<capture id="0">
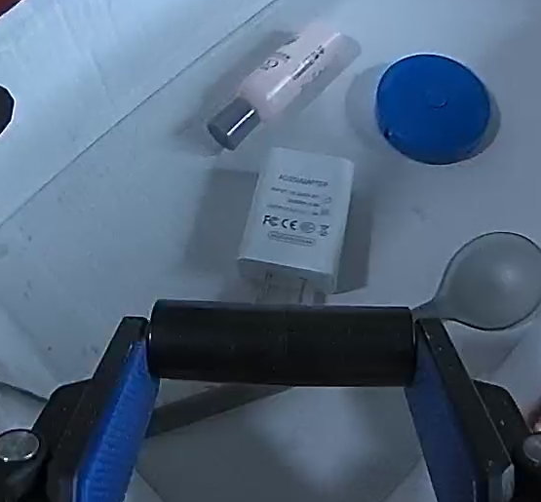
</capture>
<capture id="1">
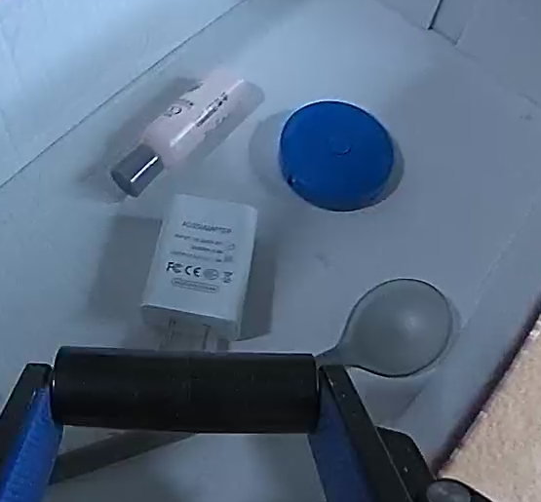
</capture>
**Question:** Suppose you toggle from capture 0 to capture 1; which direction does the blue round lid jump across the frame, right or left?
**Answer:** Left.

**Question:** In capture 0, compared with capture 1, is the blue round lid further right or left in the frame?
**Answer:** Right.

